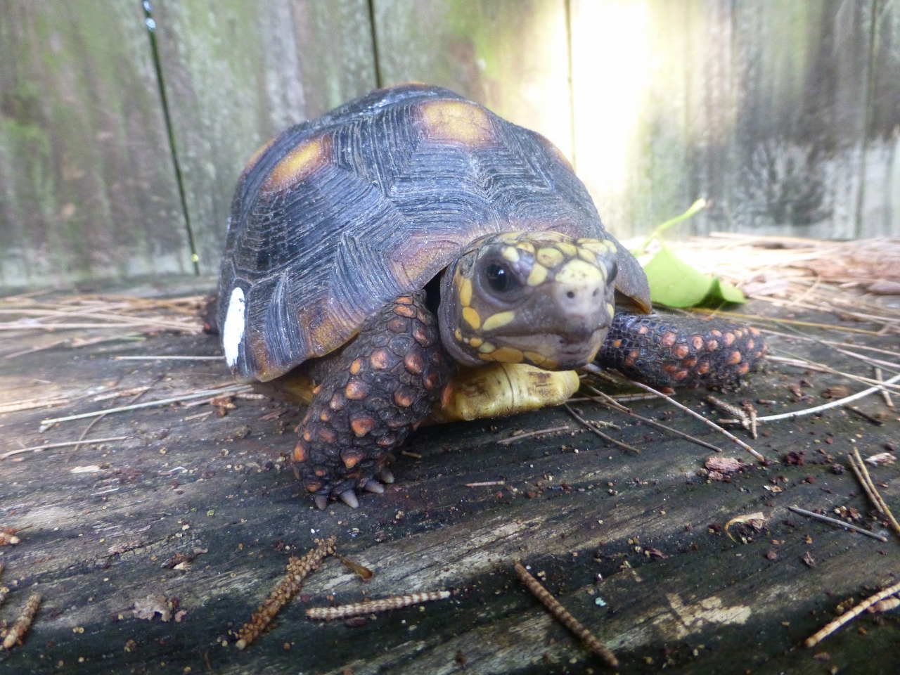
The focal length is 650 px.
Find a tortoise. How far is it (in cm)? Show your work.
Location: (433, 283)
Edges: (226, 260), (757, 332)
Span in the image = sqrt((757 - 226)^2 + (332 - 260)^2) = 536 px
True span: about 15.1 cm
Distance = focal length * true span / span in the image = 650 * 15.1 / 536 = 18.3 cm
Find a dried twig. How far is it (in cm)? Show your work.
Location: (148, 404)
Edges: (41, 424), (249, 386)
Span in the image = sqrt((249 - 41)^2 + (424 - 386)^2) = 211 px
True span: about 7.1 cm
Distance = focal length * true span / span in the image = 650 * 7.1 / 211 = 21.9 cm
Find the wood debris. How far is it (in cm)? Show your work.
Location: (375, 605)
Edges: (308, 616), (448, 594)
Span in the image = sqrt((448 - 308)^2 + (616 - 594)^2) = 142 px
True span: about 2.8 cm
Distance = focal length * true span / span in the image = 650 * 2.8 / 142 = 12.8 cm
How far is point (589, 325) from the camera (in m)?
0.140
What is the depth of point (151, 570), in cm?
14.1
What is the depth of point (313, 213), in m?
0.191
